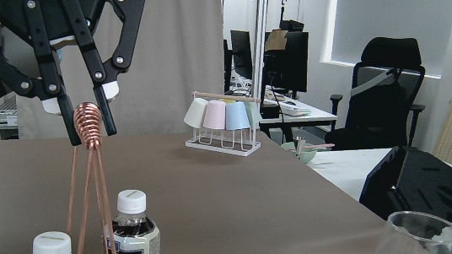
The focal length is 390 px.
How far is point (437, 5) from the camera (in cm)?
294.8
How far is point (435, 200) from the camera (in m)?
0.878
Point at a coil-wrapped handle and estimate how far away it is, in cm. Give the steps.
Location: (87, 121)
Edges: (75, 125), (101, 125)
Span in the image = 101 - 75 = 26 px
Physical span ≈ 1.9 cm
Distance = focal length × physical span / span in the image = 390 × 1.9 / 26 = 28.5 cm
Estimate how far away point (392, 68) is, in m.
2.995
